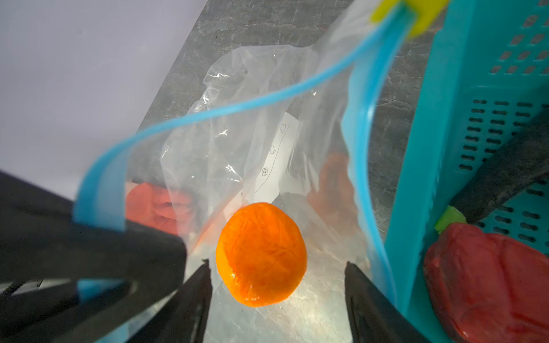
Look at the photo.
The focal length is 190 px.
The move that takes the tool tip to the teal basket seen at <485, 92>, in its own frame, is 0.20 m right, 0.06 m up and 0.13 m forward.
From the end effector fingertips to the orange fruit seen at <260, 251> it is 0.02 m.
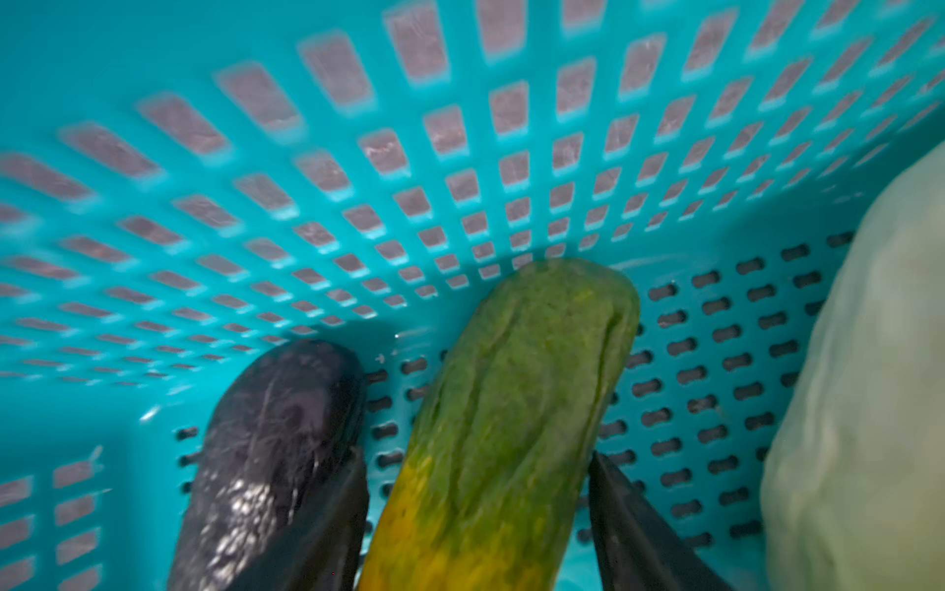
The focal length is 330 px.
The move that takes the tool tip to the teal basket seen at <273, 171>, in its own frame, is 0.03 m left, 0.08 m up and 0.01 m back.
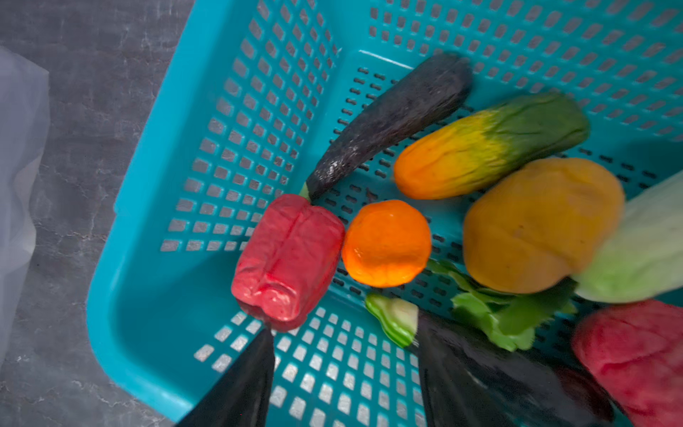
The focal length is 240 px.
The move that takes the tool tip to the red pepper seen at <288, 261>, in its own frame, is 0.03 m left, 0.00 m up and 0.04 m forward.
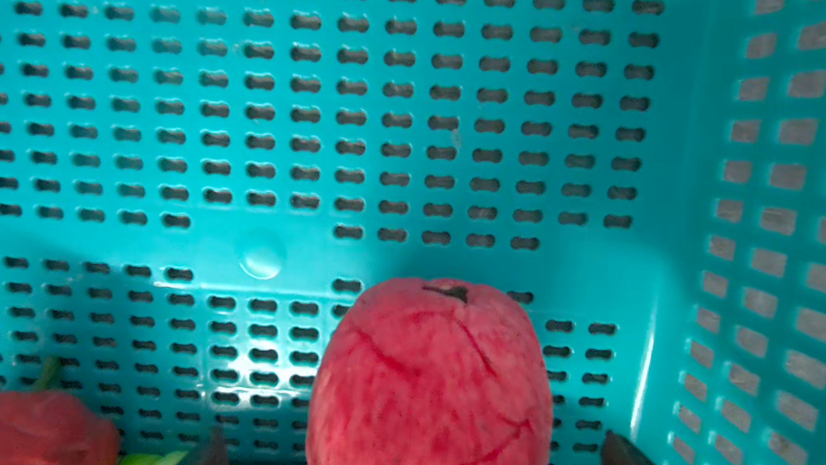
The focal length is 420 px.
The move that takes the tool tip to the basket seen at <190, 99>, in its own frame, is 0.07 m left, 0.06 m up and 0.08 m forward.
